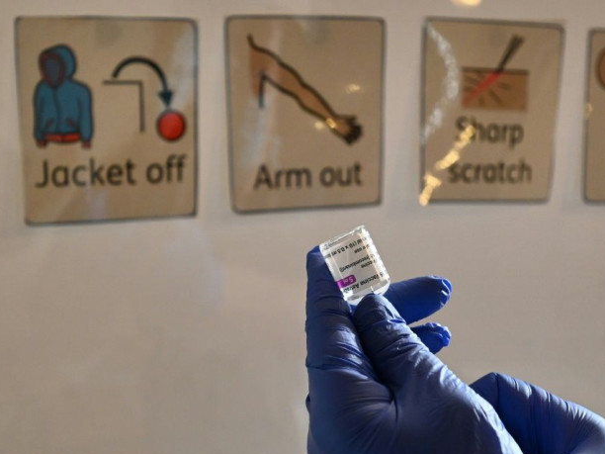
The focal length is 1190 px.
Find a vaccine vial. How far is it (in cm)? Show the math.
Position in the image: (355, 264)
Edges: (339, 235), (371, 293)
Size in the image = √((371 - 339)² + (293 - 235)²) = 66 px
True size ≈ 2.7 cm
Depth = focal length · true size / size in the image = 1190 · 2.7 / 66 = 48.7 cm
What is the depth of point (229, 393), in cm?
65.3
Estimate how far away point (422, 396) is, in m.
0.465
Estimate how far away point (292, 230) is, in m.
0.656
